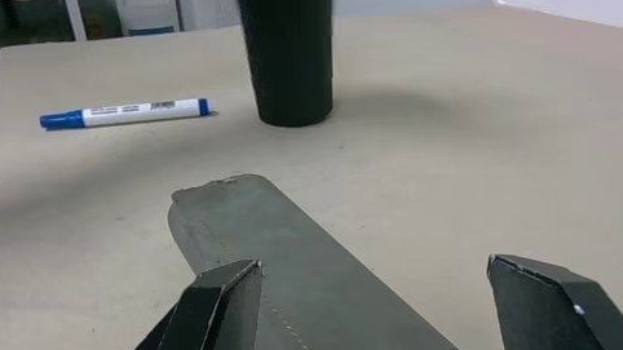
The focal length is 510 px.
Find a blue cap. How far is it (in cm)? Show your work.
Pixel: (62, 120)
Edges: (40, 122), (83, 118)
Apparent size = sqrt((83 - 40)**2 + (122 - 118)**2) = 43 px
Physical size ~ 3.5 cm
Depth = focal length * physical size / apparent size = 510 * 3.5 / 43 = 41.5 cm
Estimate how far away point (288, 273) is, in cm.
19.0
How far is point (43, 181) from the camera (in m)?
0.32
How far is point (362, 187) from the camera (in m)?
0.30
